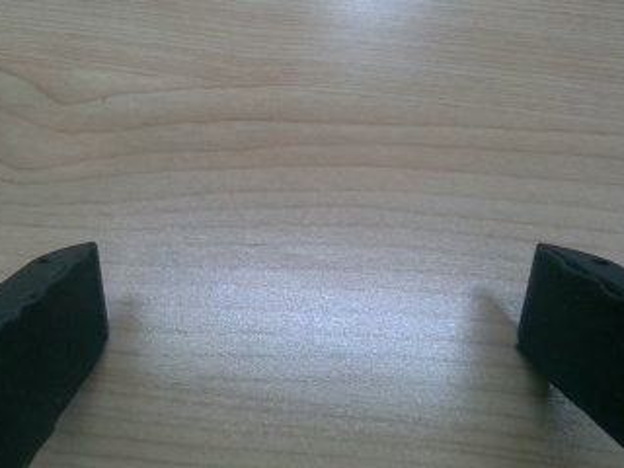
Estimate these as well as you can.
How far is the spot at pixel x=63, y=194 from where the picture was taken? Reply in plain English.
Looks like 4.3 in.
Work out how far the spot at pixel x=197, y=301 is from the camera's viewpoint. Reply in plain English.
The spot at pixel x=197, y=301 sits about 3.9 in away.
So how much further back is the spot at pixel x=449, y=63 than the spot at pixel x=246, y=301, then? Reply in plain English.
Depth difference is 1.6 in.
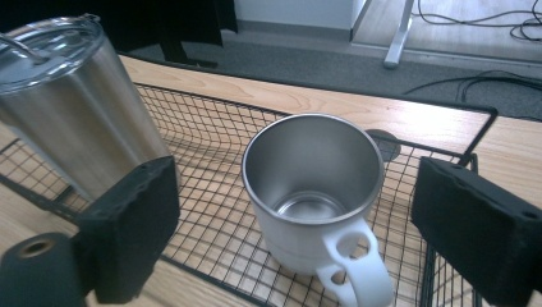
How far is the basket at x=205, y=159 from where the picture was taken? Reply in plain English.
Looks like 12.7 in.
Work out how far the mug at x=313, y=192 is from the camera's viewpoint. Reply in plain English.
The mug at x=313, y=192 sits about 10.1 in away.
